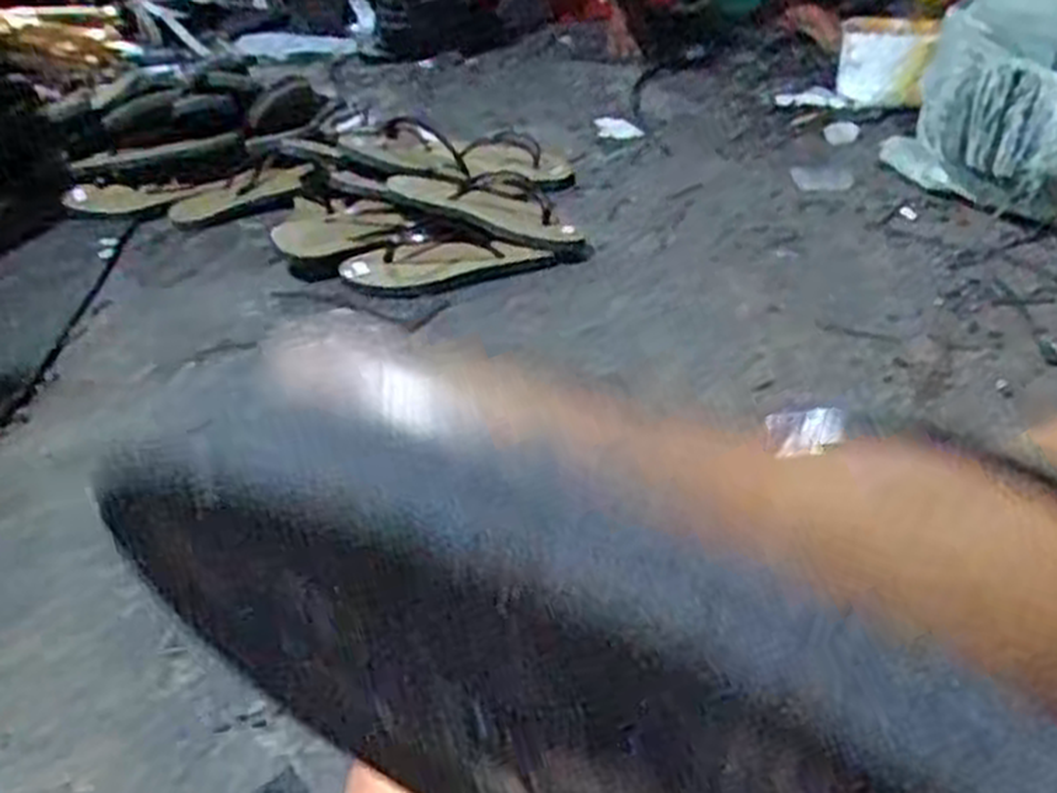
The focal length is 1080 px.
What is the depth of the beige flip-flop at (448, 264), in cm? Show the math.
Edge pixels: (345, 283), (588, 248)
Real size ≈ 27.7 cm
Size in pixels = √((588 − 345)² + (283 − 248)²) = 246 px
Depth = focal length × real size / size in pixels = 1080 × 27.7 / 246 = 121.6 cm
